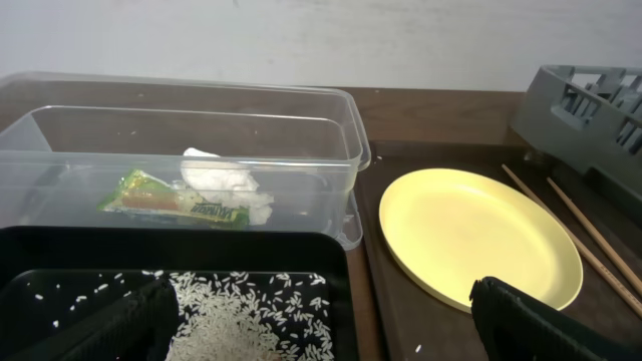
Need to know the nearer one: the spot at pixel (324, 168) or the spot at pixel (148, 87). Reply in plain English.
Should be the spot at pixel (324, 168).

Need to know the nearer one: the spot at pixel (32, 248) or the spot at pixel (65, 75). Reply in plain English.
Should be the spot at pixel (32, 248).

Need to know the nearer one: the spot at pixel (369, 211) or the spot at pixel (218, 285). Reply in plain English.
Should be the spot at pixel (218, 285).

